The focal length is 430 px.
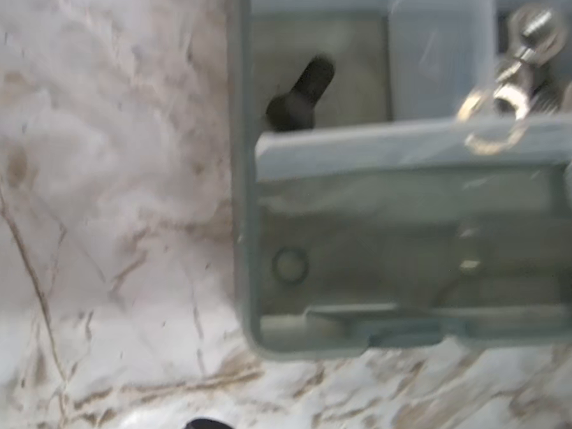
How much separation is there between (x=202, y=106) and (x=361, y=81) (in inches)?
2.78

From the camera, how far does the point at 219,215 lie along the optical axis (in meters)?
0.180

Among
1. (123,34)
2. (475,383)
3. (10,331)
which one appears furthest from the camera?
(475,383)

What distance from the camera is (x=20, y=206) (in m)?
0.157

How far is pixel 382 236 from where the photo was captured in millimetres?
198

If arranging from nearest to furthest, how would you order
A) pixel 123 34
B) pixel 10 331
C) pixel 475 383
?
pixel 10 331 < pixel 123 34 < pixel 475 383

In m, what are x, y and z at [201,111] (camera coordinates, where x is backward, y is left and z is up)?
(-0.184, 0.037, 0.041)

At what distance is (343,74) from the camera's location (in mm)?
202

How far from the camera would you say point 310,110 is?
0.587 feet

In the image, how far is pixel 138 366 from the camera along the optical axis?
0.536 feet

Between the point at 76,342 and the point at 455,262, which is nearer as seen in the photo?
the point at 76,342

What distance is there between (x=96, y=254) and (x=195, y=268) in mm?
41

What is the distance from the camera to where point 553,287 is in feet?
0.710

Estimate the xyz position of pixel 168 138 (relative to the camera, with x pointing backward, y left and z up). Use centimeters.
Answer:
(-17.8, 5.0, 3.0)

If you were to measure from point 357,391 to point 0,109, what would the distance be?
0.186m

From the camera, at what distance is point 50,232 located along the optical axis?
160mm

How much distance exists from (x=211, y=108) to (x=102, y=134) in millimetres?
47

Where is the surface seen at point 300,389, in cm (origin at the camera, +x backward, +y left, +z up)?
(-18.1, -0.5, -6.9)

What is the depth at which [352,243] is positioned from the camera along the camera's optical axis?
194 mm

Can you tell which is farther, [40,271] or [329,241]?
[329,241]

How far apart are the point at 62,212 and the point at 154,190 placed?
0.039 metres

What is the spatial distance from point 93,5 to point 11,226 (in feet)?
0.312
